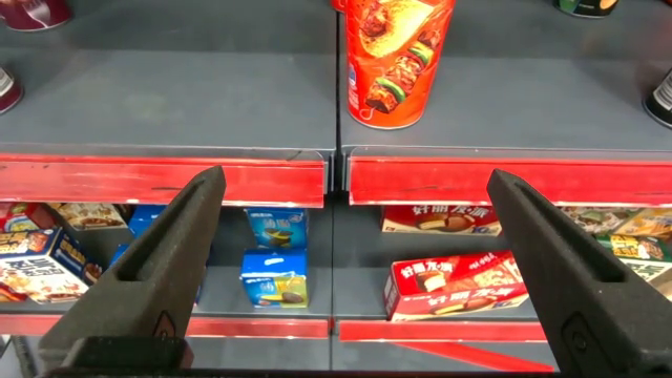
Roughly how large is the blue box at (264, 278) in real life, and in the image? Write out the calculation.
Actual size: about 9.3 cm
Edges: (240, 278), (306, 278)
Size in pixels = 306 - 240 = 66 px
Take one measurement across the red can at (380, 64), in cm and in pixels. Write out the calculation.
Actual size: about 6.5 cm
Edges: (348, 64), (437, 64)
Size in pixels = 437 - 348 = 89 px
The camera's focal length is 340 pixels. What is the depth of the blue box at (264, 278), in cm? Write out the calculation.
Distance = focal length * actual size / size in pixels = 340 * 9.3 / 66 = 47.9 cm
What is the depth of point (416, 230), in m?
0.66
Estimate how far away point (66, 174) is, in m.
0.27
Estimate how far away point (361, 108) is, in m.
0.27
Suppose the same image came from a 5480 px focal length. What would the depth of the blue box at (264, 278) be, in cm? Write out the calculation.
Distance = focal length * actual size / size in pixels = 5480 * 9.3 / 66 = 772.2 cm
